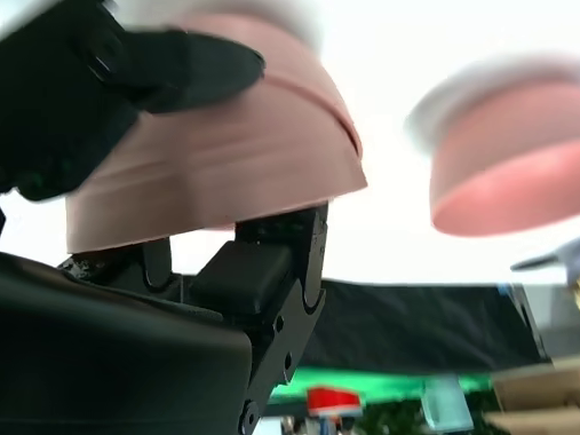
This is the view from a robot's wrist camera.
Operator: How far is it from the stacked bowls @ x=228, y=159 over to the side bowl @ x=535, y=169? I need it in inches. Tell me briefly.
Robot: Just about 9.9 inches.
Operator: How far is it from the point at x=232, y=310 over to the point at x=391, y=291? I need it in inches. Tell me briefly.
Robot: Just about 31.6 inches.
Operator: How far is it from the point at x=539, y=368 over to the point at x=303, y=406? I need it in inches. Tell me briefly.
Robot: Just about 21.7 inches.
